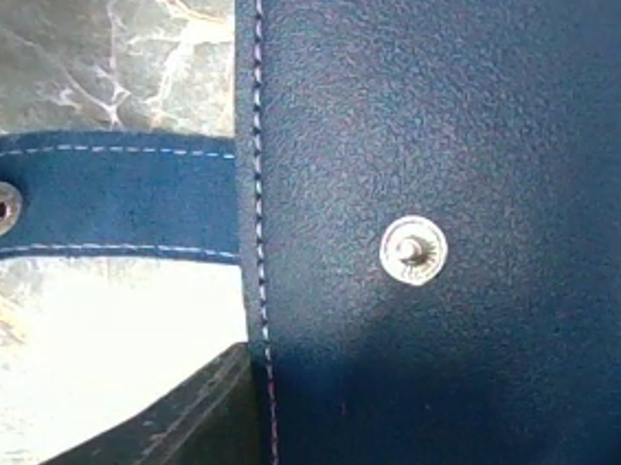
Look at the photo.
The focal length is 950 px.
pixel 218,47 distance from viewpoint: 165 millimeters.
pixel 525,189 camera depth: 119 millimeters.
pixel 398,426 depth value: 125 millimeters.
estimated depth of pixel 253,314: 134 millimeters.
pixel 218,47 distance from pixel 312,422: 68 millimeters.
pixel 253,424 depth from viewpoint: 135 millimeters.
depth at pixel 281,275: 130 millimeters.
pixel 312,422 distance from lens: 130 millimeters.
